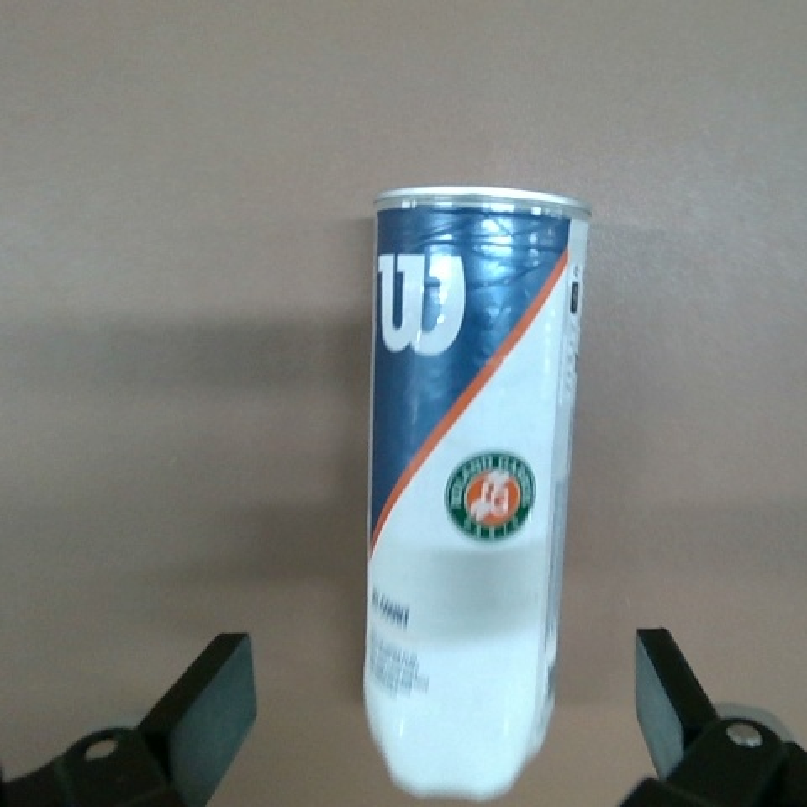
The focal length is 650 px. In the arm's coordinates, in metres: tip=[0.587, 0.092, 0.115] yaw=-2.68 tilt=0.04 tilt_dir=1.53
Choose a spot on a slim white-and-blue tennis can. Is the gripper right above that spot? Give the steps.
Slim white-and-blue tennis can: at (469, 506)
Going straight down, the gripper lands at: (455, 575)
Offset right in the image ≈ 0.004 m
Offset up in the image ≈ 0.022 m
Image right, in the arm's axes = (cos(yaw), sin(yaw)) = (cos(-2.68), sin(-2.68)) = (-0.895, -0.445)
Image up, in the arm's axes = (-sin(yaw), cos(yaw)) = (0.445, -0.895)
Move = offset right × image right + offset up × image up = 0.004 × (-0.895, -0.445) + 0.022 × (0.445, -0.895) = (0.006, -0.021) m
Target = tip + move = (0.587, 0.092) + (0.006, -0.021) = (0.593, 0.071) m
Length of the move = √(0.006² + (-0.021)²) = 0.022 m
Lined up (within 0.02 m)? 0.022 ≥ 0.02, so no
